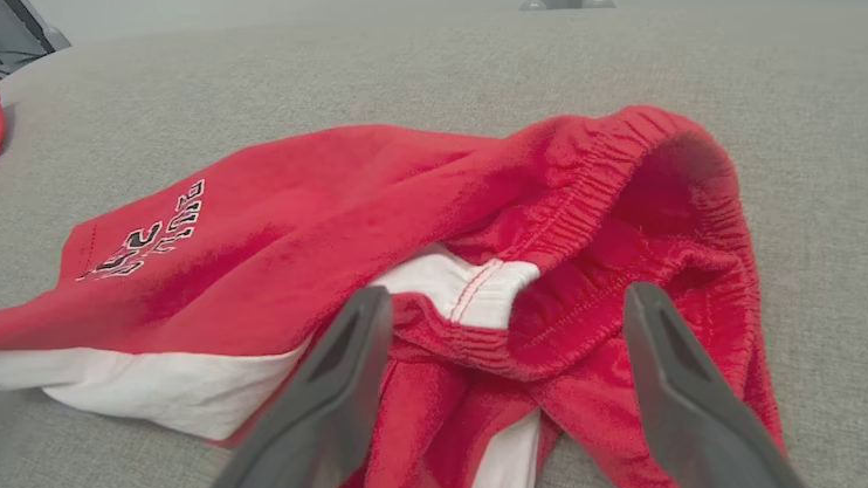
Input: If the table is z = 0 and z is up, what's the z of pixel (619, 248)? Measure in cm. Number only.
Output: 4.5
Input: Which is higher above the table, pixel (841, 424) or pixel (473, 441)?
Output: pixel (473, 441)
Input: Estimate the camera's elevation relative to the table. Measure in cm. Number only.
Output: 17.9
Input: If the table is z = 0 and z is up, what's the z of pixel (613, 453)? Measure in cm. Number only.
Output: 3.4
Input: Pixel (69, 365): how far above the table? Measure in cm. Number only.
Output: 2.5
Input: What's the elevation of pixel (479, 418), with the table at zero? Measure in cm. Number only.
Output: 2.4
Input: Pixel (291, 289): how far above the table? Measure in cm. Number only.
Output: 5.7
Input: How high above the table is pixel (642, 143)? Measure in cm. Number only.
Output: 7.3
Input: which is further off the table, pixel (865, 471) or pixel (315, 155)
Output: pixel (315, 155)
